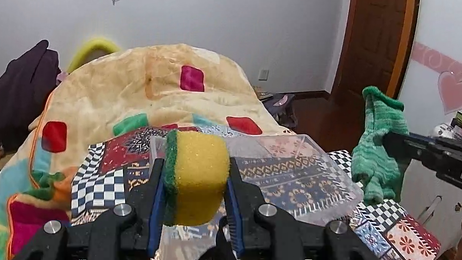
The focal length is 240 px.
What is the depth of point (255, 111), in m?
0.765
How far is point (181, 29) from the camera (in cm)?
153.3
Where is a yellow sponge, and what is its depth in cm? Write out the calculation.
Position in the image: (196, 167)
Edges: (163, 176), (226, 181)
Apparent size = sqrt((226 - 163)^2 + (181 - 176)^2) = 63 px
True size ≈ 2.7 cm
Distance from the camera = focal length * true size / apparent size = 240 * 2.7 / 63 = 10.3 cm
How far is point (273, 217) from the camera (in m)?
0.073
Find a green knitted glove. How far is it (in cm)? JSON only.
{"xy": [380, 174], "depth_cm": 13.9}
